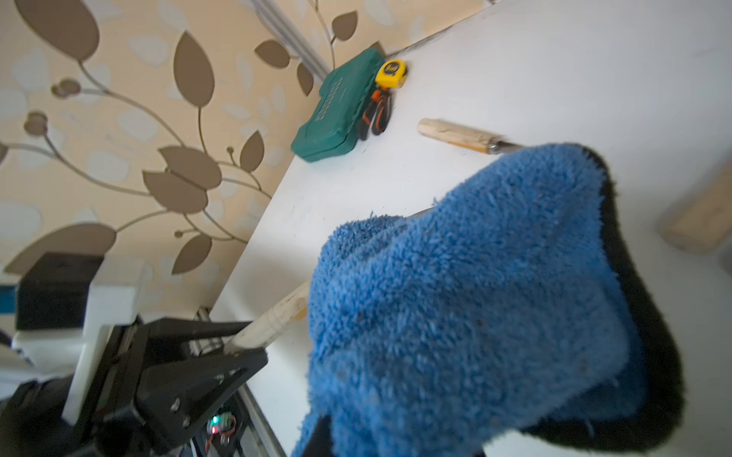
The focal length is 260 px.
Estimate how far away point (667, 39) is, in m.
0.242
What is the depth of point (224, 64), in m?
0.662
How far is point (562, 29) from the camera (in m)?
0.326
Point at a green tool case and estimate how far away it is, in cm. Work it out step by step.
Location: (326, 137)
Edges: (314, 161), (373, 48)
Apparent size = sqrt((373 - 314)^2 + (161 - 48)^2) = 127 px
Physical size ≈ 26.5 cm
Distance from the camera = focal length * physical size / apparent size = 260 * 26.5 / 127 = 54.3 cm
